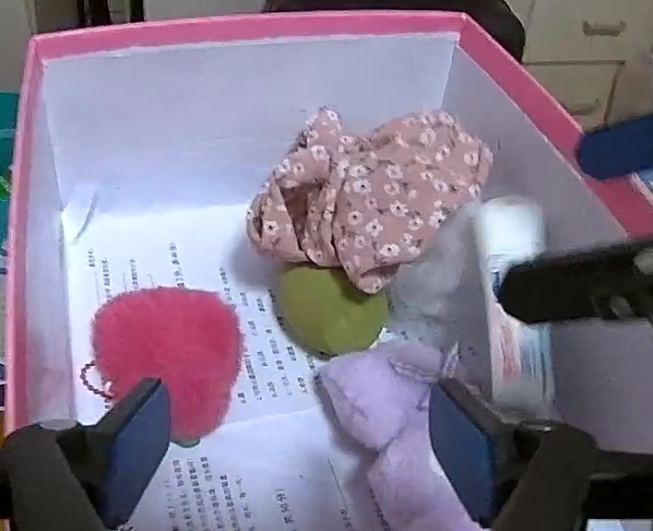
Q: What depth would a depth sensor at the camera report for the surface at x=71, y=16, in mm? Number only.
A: 1142
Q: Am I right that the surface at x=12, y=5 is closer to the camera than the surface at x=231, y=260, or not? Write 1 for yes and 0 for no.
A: 0
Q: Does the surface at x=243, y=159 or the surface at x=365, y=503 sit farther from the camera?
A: surface at x=243, y=159
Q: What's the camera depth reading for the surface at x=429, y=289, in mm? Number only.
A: 272
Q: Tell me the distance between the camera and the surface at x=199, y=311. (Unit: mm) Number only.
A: 257
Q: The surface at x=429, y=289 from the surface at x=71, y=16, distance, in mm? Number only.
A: 1108
